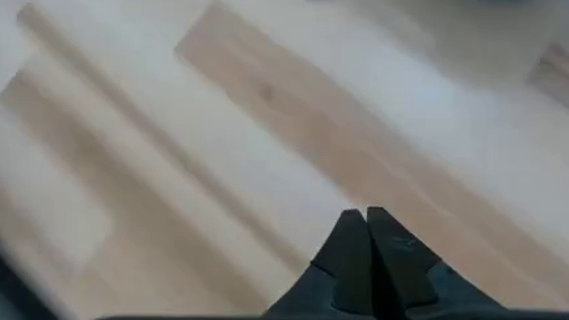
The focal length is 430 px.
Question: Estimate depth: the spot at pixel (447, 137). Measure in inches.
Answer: 7.6 inches

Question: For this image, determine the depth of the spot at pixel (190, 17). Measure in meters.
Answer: 0.235 meters

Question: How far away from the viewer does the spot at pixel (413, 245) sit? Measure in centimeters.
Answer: 8.2 centimeters

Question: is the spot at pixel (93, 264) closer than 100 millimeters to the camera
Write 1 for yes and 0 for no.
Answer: 0

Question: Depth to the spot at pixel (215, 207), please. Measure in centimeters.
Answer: 21.7 centimeters

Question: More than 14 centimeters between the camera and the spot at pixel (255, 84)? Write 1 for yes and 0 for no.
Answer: 1

